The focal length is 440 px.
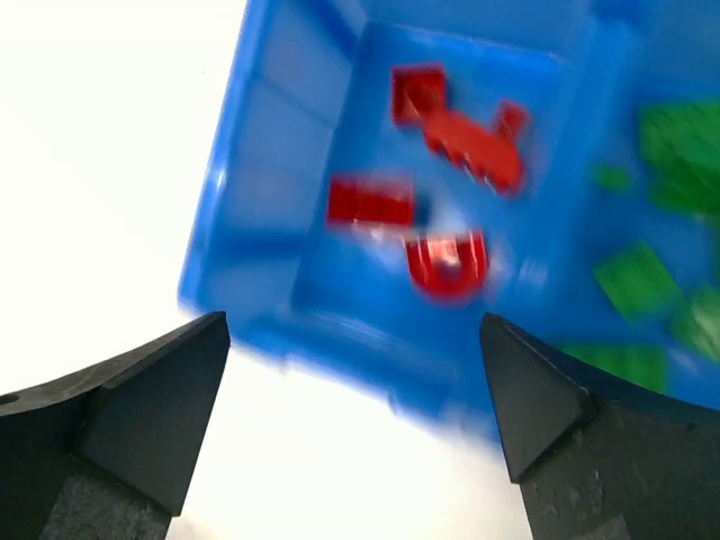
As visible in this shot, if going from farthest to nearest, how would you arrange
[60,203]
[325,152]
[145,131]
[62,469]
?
[60,203], [145,131], [325,152], [62,469]

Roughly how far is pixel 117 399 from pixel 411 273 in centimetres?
21.2

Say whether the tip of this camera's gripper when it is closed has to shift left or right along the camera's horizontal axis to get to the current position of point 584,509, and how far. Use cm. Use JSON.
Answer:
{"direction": "right", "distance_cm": 4.4}

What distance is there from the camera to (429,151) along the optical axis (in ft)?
0.94

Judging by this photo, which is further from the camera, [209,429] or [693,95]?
[209,429]

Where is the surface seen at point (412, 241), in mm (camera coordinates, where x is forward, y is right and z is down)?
(289, 28, -17)

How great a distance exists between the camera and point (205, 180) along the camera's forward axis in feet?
0.70

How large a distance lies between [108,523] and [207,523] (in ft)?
1.06

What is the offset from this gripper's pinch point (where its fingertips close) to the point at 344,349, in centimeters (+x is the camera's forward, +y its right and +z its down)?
(12.4, -1.0, 3.2)

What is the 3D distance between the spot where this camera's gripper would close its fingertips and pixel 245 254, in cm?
12.1

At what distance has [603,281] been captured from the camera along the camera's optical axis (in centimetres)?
25.2

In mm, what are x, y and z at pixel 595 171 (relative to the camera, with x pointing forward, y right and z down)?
(256, 132, -56)

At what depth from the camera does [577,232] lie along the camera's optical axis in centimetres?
26.4

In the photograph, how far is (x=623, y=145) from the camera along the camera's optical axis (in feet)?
0.83

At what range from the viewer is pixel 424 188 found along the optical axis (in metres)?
0.29

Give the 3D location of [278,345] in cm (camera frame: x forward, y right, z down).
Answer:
(26.5, -5.5, 4.7)

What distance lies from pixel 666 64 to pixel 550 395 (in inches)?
8.98

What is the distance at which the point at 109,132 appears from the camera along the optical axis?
0.36 meters

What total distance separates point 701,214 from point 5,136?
1.755 feet

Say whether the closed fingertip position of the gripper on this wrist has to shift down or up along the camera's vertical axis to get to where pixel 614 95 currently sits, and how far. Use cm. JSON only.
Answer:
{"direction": "up", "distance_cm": 8.3}

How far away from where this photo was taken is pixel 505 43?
0.871 ft

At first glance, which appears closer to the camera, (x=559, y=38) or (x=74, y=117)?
(x=559, y=38)

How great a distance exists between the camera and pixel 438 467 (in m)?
0.30

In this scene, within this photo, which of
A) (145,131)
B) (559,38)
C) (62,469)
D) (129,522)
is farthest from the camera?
(145,131)

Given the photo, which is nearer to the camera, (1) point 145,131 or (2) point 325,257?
(2) point 325,257

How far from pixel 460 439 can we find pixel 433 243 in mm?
133
